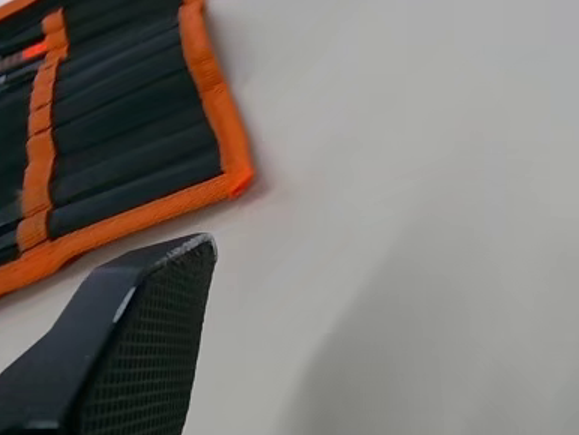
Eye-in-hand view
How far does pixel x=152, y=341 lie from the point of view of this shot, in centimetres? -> 8 centimetres.
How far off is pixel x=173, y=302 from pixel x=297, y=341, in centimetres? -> 6 centimetres.
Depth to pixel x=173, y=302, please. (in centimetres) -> 8 centimetres.
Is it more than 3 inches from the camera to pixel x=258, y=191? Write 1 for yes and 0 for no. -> 1
